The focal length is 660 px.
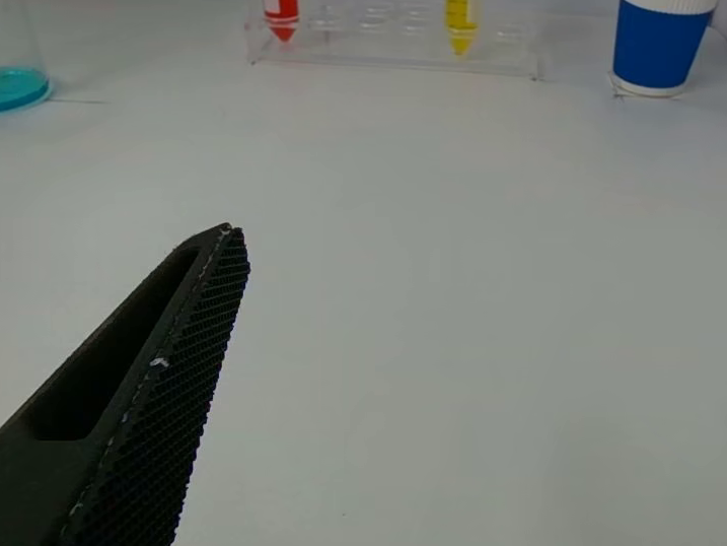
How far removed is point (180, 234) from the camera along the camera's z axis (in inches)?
14.19

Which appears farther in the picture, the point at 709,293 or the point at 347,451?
the point at 709,293

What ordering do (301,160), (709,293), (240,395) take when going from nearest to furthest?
(240,395) → (709,293) → (301,160)

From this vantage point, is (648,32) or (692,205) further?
(648,32)

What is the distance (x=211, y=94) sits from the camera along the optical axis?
49.7cm

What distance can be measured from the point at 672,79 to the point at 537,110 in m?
0.11

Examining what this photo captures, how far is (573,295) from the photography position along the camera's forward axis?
31.2 cm

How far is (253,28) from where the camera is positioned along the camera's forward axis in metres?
0.54

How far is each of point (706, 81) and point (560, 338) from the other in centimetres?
34.8

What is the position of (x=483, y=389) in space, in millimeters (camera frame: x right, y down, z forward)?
(50, 48, 269)

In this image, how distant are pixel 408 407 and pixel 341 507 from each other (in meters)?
0.05

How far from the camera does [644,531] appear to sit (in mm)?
217

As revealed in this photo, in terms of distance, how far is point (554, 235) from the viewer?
0.35 metres

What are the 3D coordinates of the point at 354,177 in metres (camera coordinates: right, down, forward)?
(-0.004, -0.058, 0.401)

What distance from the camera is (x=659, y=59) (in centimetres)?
46.5

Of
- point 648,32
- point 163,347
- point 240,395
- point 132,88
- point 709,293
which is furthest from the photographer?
point 132,88

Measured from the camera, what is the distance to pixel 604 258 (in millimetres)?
334

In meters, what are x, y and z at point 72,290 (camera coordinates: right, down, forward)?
(-0.135, 0.008, 0.328)

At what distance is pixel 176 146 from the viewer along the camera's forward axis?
1.431 feet

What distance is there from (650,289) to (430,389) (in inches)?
5.08

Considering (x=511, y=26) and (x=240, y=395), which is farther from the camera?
(x=511, y=26)

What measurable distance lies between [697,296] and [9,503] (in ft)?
1.02

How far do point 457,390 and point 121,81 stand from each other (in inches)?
15.02
